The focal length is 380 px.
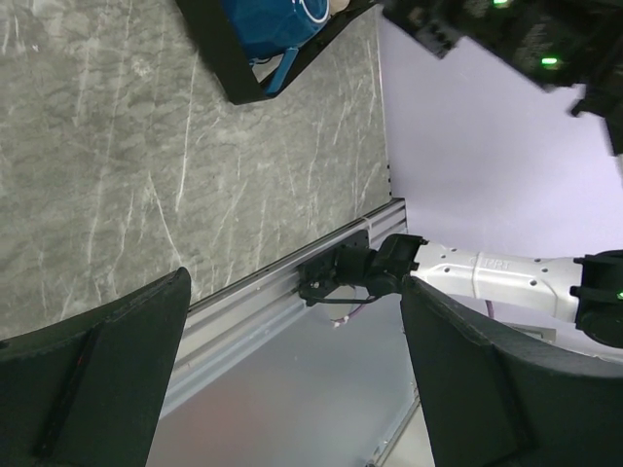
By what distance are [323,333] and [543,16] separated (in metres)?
0.498

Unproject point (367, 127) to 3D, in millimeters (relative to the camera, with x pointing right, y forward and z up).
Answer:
(106, 705, 200)

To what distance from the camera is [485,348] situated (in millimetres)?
79

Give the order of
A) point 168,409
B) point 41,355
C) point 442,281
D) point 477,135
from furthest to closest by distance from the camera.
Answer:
point 477,135, point 442,281, point 168,409, point 41,355

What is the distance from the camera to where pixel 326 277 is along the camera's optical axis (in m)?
0.604

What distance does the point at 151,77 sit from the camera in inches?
14.28

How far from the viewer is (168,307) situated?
5.01 inches

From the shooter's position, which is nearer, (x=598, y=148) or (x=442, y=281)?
(x=442, y=281)

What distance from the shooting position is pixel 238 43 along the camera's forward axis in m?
0.352

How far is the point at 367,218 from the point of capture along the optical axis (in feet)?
2.373

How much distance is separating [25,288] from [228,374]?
0.805ft

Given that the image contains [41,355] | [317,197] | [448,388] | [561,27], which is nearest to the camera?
[41,355]

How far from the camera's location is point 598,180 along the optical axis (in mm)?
641

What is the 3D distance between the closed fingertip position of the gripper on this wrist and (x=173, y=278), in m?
0.045

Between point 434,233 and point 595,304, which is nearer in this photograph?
point 595,304

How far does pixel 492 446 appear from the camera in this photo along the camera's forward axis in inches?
2.96

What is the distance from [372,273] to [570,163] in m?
0.416

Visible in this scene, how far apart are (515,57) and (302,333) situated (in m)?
0.439

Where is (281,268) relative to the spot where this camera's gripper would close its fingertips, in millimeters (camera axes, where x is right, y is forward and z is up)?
(-33, 381, -27)

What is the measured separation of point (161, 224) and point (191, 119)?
0.381 feet

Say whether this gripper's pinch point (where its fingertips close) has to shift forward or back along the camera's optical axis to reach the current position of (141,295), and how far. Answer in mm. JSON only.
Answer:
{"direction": "back", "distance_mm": 35}

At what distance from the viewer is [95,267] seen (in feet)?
1.094

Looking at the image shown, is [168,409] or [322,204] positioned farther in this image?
[322,204]

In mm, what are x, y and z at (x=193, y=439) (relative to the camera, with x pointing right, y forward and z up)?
(-132, 426, -230)

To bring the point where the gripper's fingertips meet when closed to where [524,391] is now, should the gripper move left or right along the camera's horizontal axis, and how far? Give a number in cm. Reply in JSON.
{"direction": "right", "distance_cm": 4.2}

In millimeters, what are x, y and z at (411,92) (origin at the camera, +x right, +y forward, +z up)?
(206, 773, 292)

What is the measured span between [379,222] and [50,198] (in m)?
0.573
